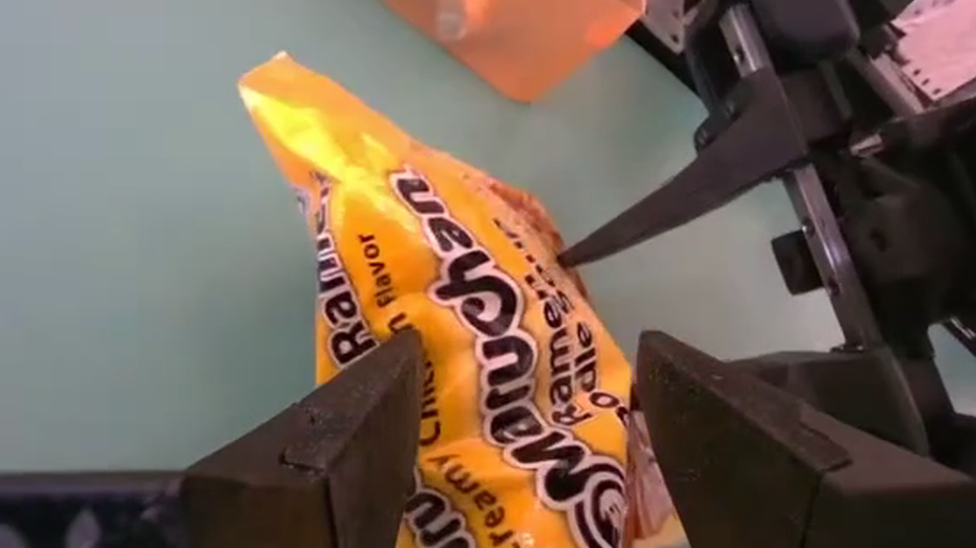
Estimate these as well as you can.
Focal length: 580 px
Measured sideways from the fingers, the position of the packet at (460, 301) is 0.5 in left.
